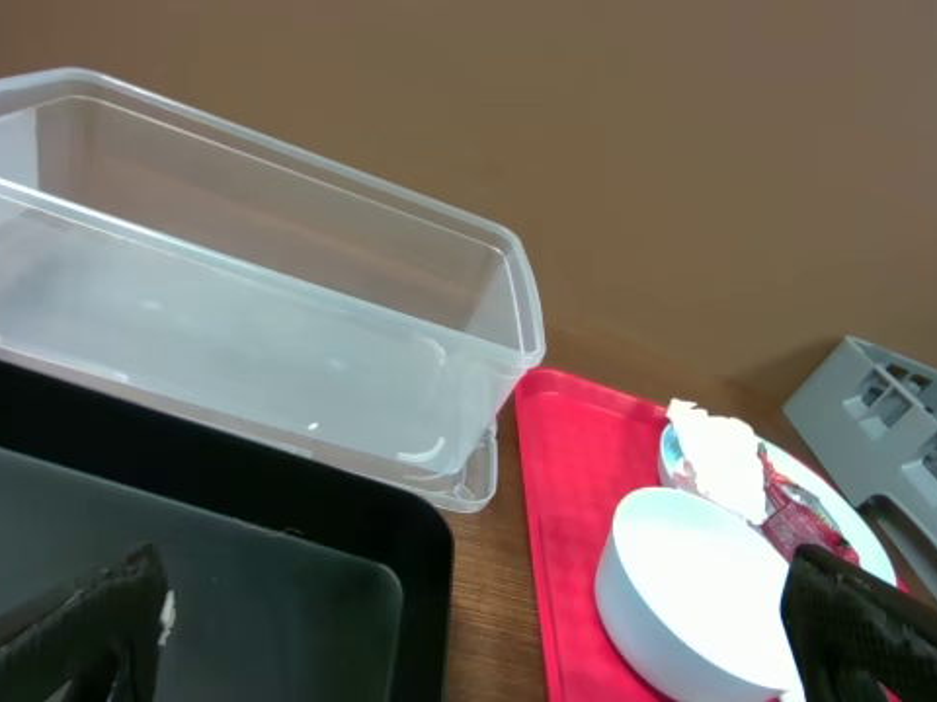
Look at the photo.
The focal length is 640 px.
the red tray at <590, 429> sideways distance from gripper: Right by 8.2 cm
the red tray at <590, 429> depth along approach from the jaw tips: 33.5 cm
